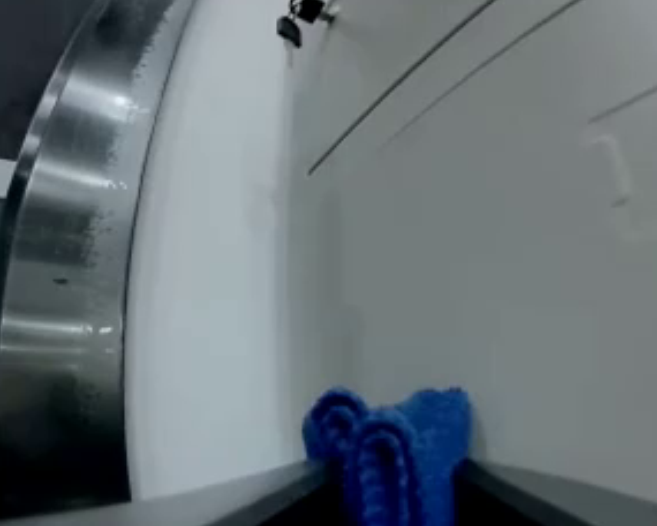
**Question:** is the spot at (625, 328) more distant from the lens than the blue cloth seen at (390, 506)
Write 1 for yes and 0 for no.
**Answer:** 0

